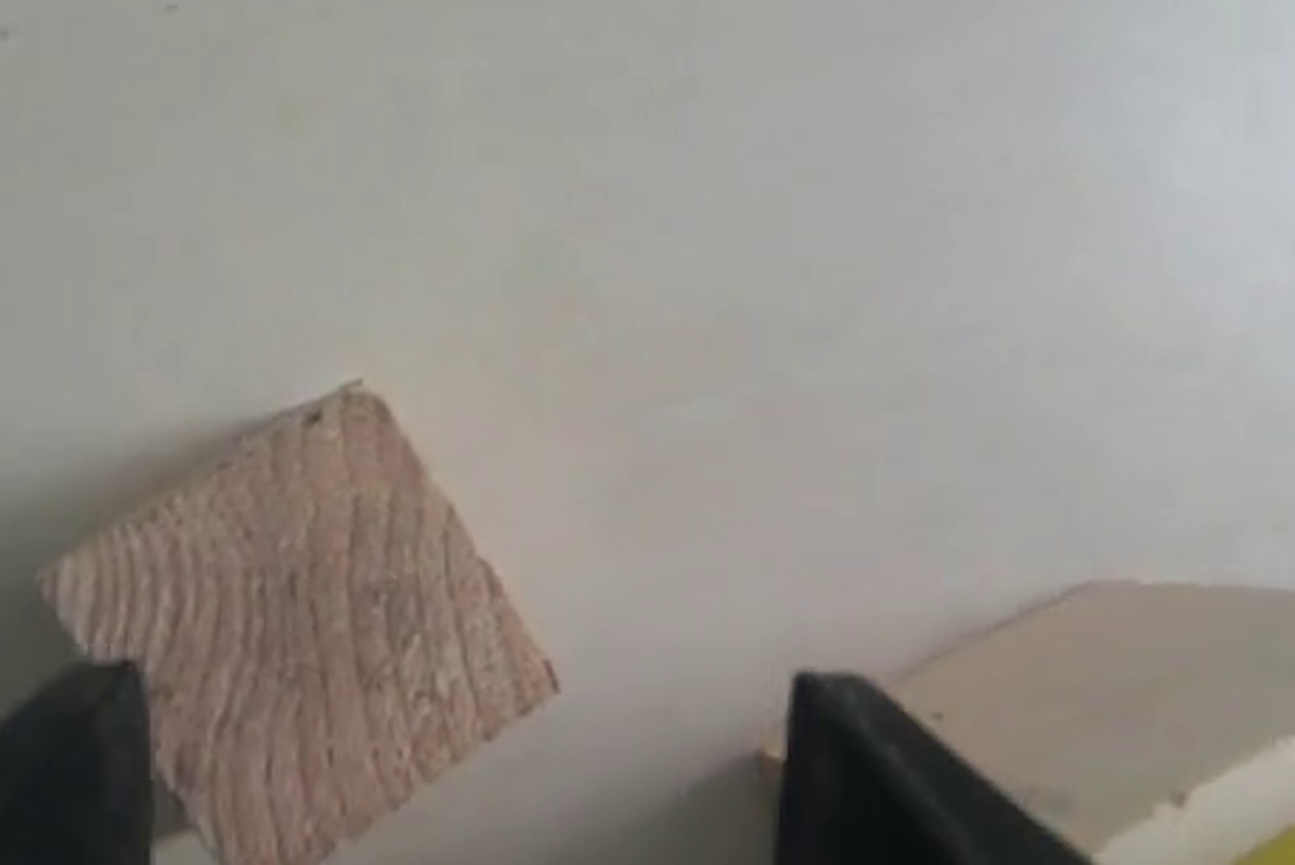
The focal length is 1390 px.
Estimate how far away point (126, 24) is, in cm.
22.3
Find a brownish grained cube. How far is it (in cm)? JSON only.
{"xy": [318, 625], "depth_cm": 17.4}
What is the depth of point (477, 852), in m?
0.23
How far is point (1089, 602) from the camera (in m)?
0.25
